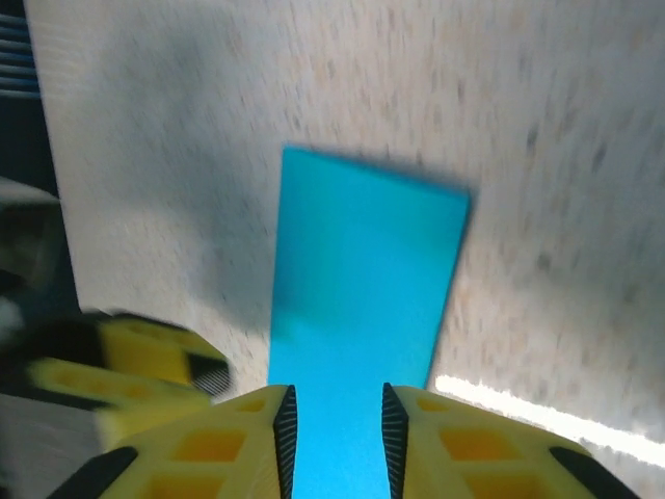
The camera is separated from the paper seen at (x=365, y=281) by 6.2 in.
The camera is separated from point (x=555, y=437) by 2.6 in.
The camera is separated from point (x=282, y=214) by 7.5 in.
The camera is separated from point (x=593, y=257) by 3.8 in.
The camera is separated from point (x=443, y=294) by 5.1 in.
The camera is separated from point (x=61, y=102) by 20.3 in.
